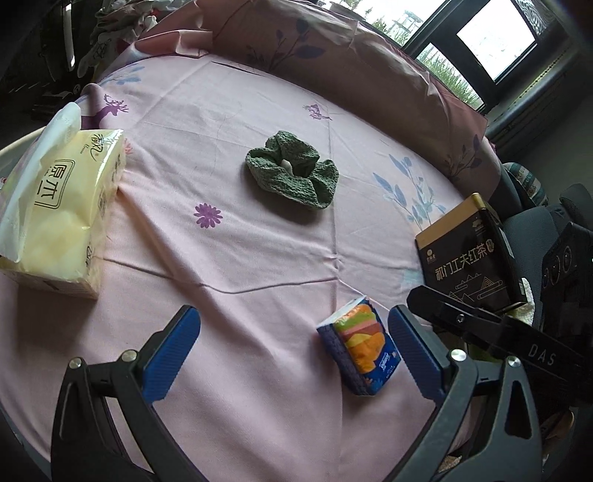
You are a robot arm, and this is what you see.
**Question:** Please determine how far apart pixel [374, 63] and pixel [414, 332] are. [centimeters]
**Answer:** 55.5 centimeters.

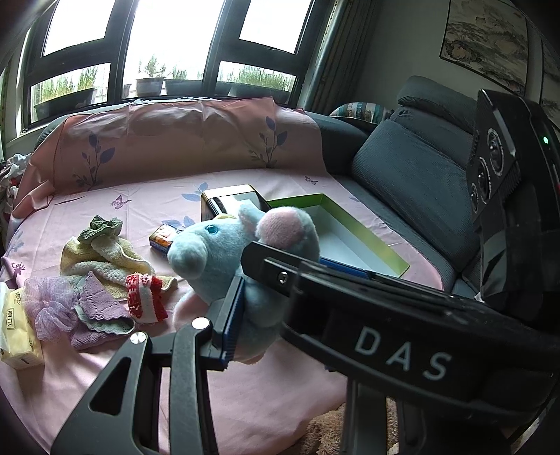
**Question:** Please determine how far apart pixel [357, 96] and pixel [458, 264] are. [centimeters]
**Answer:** 128.9 centimeters.

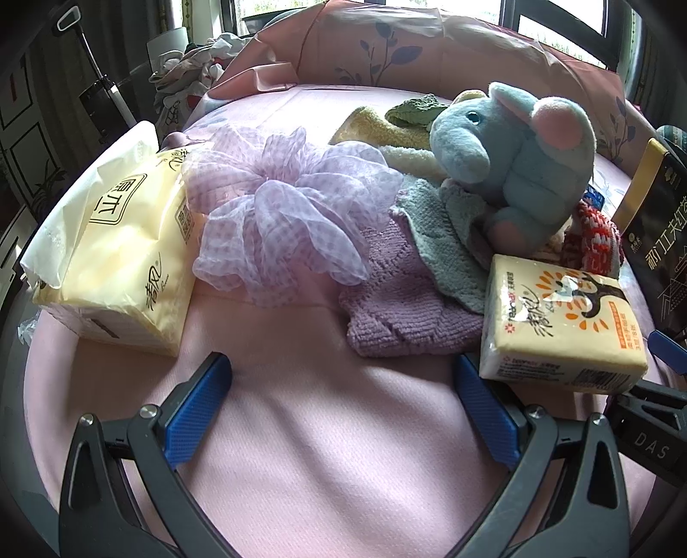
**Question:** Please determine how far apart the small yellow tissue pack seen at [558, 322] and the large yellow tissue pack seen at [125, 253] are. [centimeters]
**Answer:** 16.3 centimeters.

